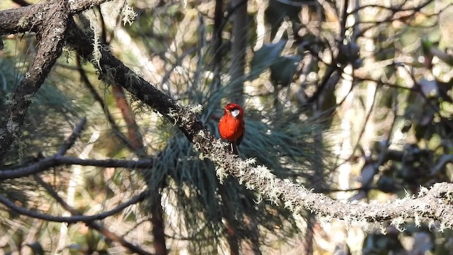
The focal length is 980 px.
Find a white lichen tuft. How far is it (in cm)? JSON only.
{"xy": [95, 43], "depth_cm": 180.6}
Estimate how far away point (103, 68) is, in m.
1.874
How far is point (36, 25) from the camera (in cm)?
175.0
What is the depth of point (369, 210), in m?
1.747
